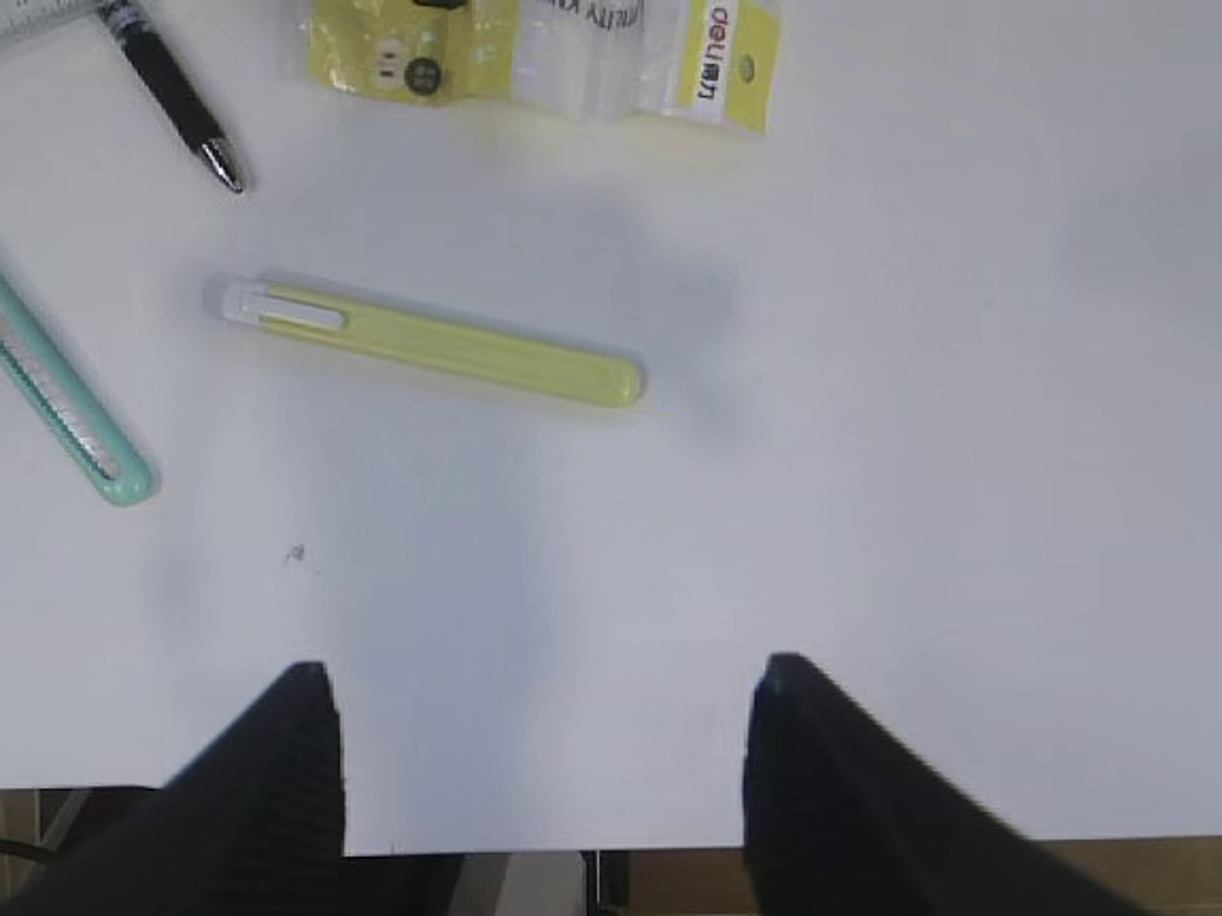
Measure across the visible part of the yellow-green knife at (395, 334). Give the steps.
True size ≈ 12.9 cm
Opposite edges: (225, 297), (642, 388)
Apparent size = sqrt((642 - 225)^2 + (388 - 297)^2) = 427 px
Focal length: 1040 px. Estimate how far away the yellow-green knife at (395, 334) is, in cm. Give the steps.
Depth = focal length * true size / apparent size = 1040 * 12.9 / 427 = 31.4 cm
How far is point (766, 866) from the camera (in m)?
0.111
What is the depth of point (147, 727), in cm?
33.7
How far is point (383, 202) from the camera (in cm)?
32.3
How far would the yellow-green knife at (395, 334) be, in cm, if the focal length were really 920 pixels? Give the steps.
Depth = focal length * true size / apparent size = 920 * 12.9 / 427 = 27.8 cm
